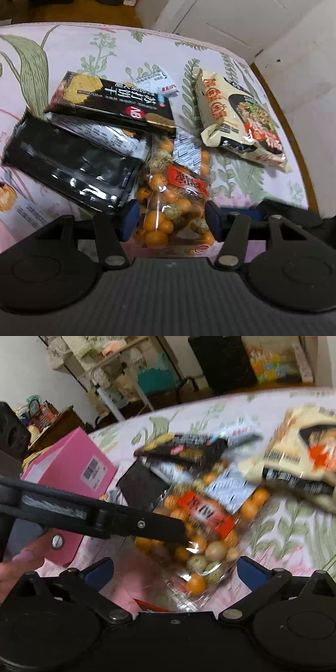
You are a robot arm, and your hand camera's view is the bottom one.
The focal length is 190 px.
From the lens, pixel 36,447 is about 42.1 inches away.
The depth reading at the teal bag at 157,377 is 49.5 inches.
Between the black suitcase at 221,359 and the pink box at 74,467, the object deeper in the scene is the black suitcase.
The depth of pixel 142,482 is 9.8 inches.
